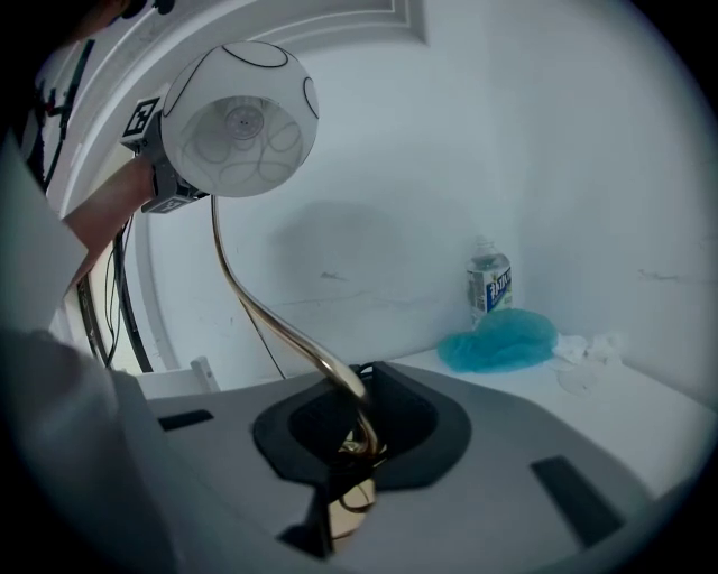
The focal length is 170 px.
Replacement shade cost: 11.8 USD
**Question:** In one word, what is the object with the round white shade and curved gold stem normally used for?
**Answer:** Lighting

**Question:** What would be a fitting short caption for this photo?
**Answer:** Lamp in a white corner

**Question:** From this vantage point, how far off is the surface at (304, 223)? No need to be exact.
**Answer:** 29 cm

**Question:** which of the surface at (337, 163) and the crumpled blue cloth near (502, 339) does the camera see from farther away
**Answer:** The surface at (337, 163)

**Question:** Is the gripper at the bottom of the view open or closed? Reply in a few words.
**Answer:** Closed around a gold stem

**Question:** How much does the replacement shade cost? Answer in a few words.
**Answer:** 11.8 USD

